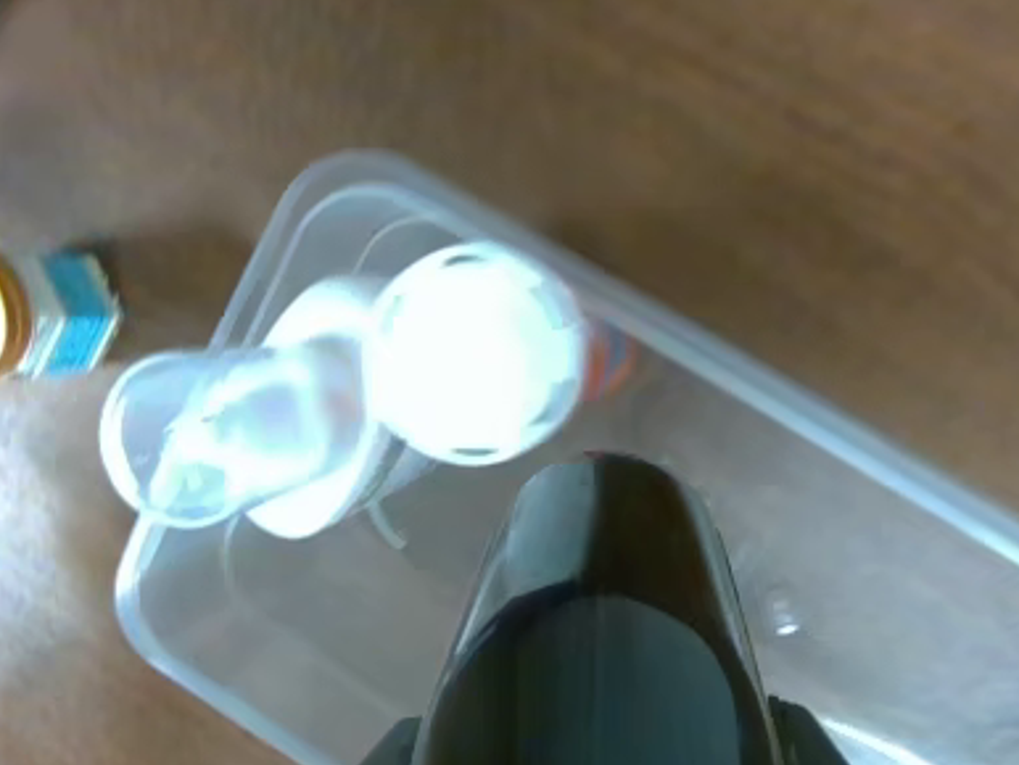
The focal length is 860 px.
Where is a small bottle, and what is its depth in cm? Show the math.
Position in the image: (1, 317)
Edges: (9, 259), (9, 375)
Apparent span = 375 - 259 = 116 px
Actual span ~ 3.6 cm
Distance = focal length * actual span / apparent span = 860 * 3.6 / 116 = 26.7 cm
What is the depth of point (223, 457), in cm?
15.1
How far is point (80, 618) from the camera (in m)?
0.331
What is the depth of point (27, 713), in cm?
34.3
